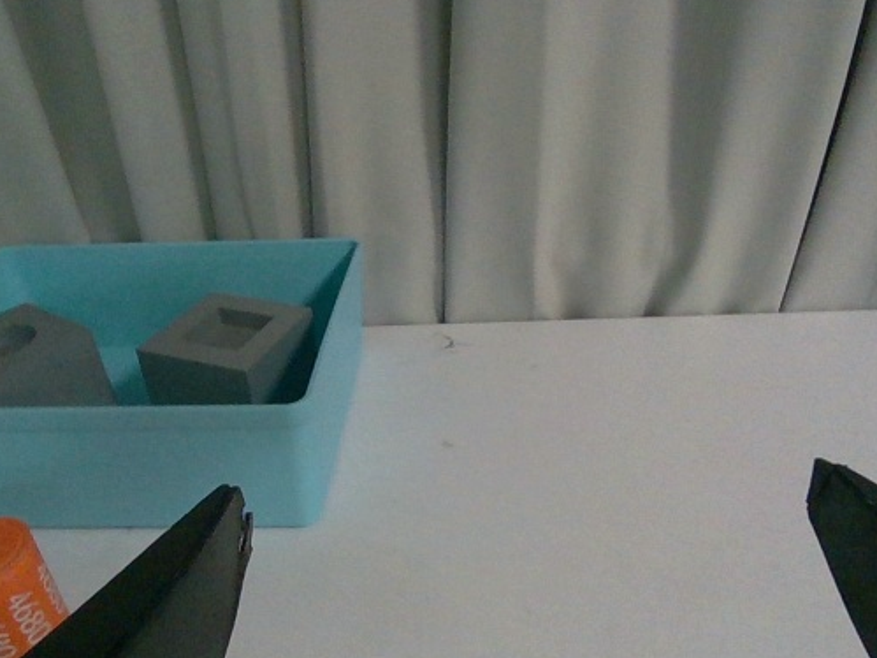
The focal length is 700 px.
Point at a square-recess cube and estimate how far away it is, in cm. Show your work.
Position in the image: (227, 352)
Edges: (139, 349), (296, 349)
Span in the image = 296 - 139 = 157 px
Physical span ≈ 10.6 cm
Depth = focal length · physical span / span in the image = 700 · 10.6 / 157 = 47.3 cm
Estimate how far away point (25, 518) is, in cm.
45.3
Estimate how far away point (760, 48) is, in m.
0.53
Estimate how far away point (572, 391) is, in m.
0.58
